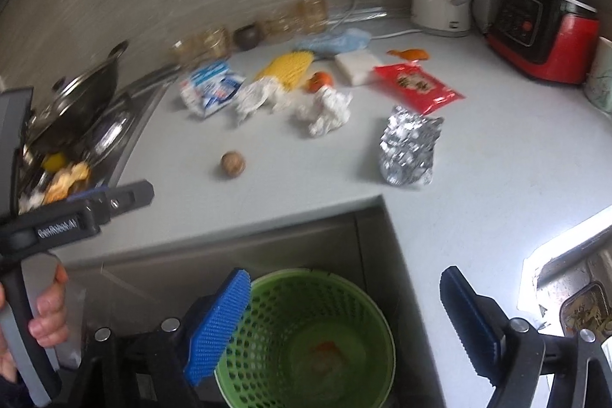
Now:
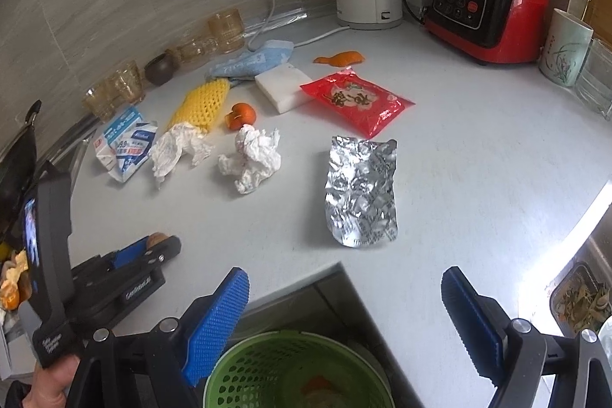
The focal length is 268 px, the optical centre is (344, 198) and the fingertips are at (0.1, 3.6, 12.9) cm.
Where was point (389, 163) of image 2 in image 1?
[434, 132]
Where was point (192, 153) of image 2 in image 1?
[274, 102]
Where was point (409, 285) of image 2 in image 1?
[433, 222]
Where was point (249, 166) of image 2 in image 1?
[323, 114]
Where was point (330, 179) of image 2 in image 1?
[386, 134]
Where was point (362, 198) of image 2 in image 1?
[408, 154]
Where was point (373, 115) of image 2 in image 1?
[428, 99]
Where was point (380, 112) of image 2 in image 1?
[434, 98]
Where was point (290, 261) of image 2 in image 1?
[341, 187]
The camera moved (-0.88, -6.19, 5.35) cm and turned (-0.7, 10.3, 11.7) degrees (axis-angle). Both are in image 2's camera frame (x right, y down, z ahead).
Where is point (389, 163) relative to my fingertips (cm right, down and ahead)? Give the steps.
In image 1: (434, 132)
Lens distortion: too large to triangulate
Depth by eye ≈ 25.4 cm
Right of the camera = (x - centre x) × depth / focal length = (389 - 344) × 25.4 / 268 = 4.3 cm
Down from the camera = (y - centre y) × depth / focal length = (163 - 198) × 25.4 / 268 = -3.3 cm
Offset = (right, down, depth) - fingertips = (4.3, -3.3, 25.4) - (0.1, 3.6, 12.9) = (4.2, -6.9, 12.5) cm
Between the fingers? no
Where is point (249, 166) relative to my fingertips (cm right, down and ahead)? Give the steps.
In image 1: (323, 114)
Lens distortion: too large to triangulate
Depth by eye ≈ 24.3 cm
Right of the camera ≈ -9.1 cm
Down from the camera ≈ -3.1 cm
Offset = (right, down, depth) - fingertips = (-9.1, -3.1, 24.3) - (0.1, 3.6, 12.9) = (-9.2, -6.7, 11.4) cm
Between the fingers? no
